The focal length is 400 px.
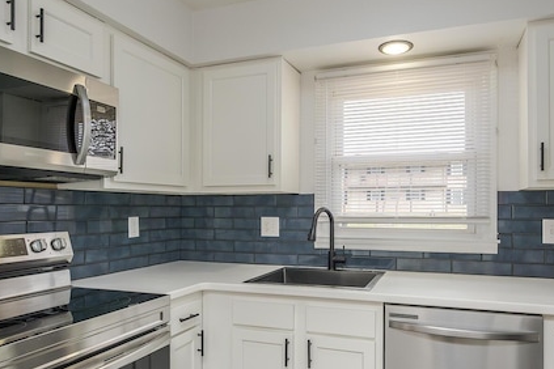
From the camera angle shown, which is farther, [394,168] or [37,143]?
[394,168]

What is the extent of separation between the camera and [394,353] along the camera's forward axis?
1.61 metres

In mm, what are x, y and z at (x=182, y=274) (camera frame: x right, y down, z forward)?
(-518, 510, 2265)

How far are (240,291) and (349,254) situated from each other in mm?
766

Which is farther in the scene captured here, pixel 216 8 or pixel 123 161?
pixel 216 8

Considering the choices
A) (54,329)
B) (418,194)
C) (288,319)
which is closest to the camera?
(54,329)

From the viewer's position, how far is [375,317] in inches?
65.2

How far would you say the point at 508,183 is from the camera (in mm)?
2047

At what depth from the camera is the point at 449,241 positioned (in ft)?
7.00

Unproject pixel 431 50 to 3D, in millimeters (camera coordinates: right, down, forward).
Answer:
(850, -727, 2165)

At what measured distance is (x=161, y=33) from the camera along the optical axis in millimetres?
2259

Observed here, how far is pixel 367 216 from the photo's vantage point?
235 centimetres

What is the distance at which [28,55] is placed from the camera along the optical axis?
1638mm

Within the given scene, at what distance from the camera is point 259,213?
2.62m

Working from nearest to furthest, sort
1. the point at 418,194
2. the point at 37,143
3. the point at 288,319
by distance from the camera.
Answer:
the point at 37,143, the point at 288,319, the point at 418,194

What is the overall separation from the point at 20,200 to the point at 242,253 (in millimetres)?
1236

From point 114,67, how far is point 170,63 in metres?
0.43

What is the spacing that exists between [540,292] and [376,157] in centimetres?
113

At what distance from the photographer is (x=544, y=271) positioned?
1911 mm

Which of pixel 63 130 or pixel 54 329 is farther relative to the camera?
pixel 63 130

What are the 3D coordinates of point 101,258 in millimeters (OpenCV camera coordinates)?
(-946, 414, 2266)

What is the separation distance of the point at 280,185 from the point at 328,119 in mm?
564

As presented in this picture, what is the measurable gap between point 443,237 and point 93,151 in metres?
1.80
